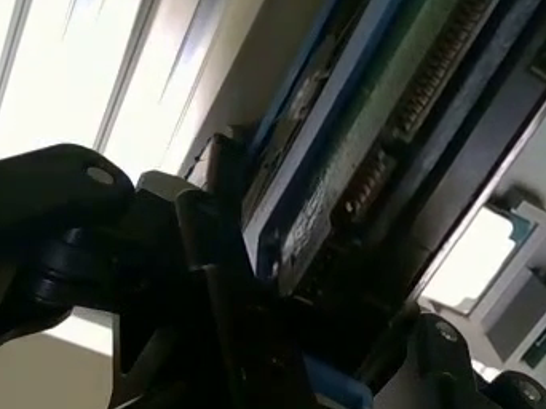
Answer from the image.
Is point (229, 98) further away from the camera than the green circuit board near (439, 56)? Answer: yes
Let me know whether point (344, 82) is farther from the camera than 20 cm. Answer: no
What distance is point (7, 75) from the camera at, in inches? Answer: 9.0 in
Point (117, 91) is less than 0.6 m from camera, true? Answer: yes
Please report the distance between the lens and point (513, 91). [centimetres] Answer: 8.4 cm
